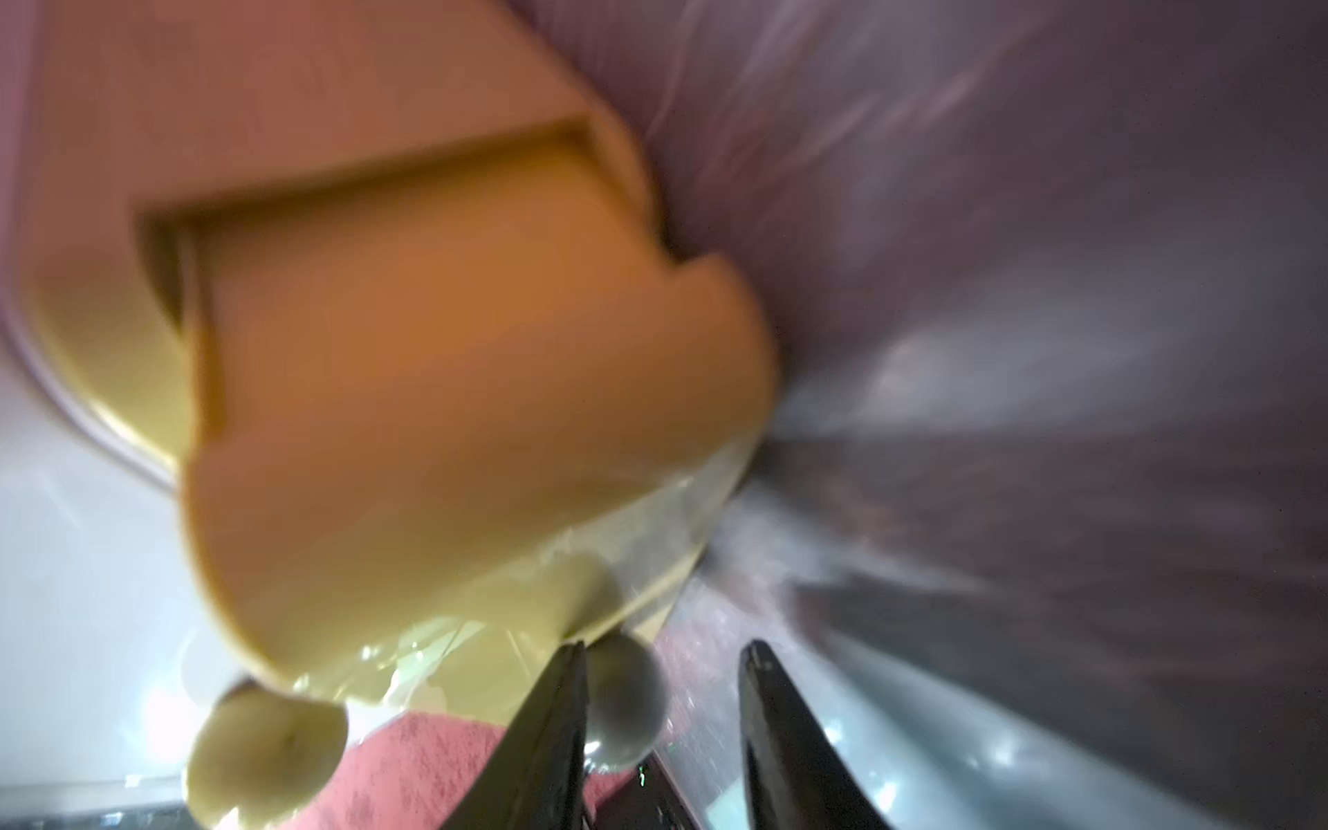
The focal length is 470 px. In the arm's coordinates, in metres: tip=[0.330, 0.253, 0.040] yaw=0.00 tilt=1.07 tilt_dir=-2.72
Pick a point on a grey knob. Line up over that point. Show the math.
Grey knob: pixel (624, 700)
Where the gripper would land: (658, 671)
Gap right in the picture ~ -0.001 m
Gap up in the picture ~ -0.005 m
Picture right, in the arm's axes = (cos(yaw), sin(yaw)) = (cos(0.00), sin(0.00)) = (1.000, 0.000)
Picture up, in the arm's axes = (-sin(yaw), cos(yaw)) = (0.000, 1.000)
Move = gap right * picture right + gap up * picture up = -0.001 * (1.000, 0.000) + (-0.005) * (0.000, 1.000) = (-0.001, -0.005) m
Target = tip + move = (0.330, 0.253) + (-0.001, -0.005) = (0.329, 0.248) m
Length of the move = sqrt((-0.001)**2 + (-0.005)**2) = 0.005 m
Lined up to begin with (within 0.02 m)? 0.005 < 0.02, so yes
